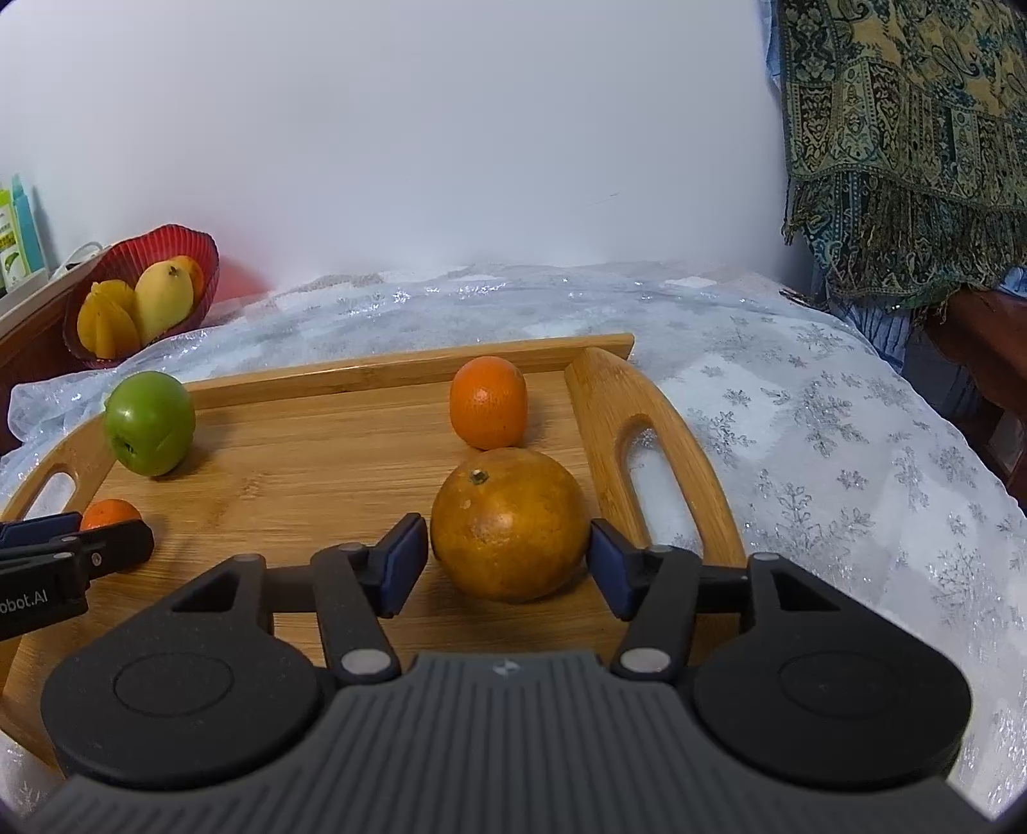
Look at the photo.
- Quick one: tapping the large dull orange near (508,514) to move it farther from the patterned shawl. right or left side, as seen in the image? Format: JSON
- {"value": "right"}
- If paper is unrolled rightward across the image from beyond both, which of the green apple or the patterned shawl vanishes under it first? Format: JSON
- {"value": "the green apple"}
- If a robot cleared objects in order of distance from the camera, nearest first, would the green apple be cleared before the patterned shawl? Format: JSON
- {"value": "yes"}
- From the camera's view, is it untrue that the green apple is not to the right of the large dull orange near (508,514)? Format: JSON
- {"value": "no"}
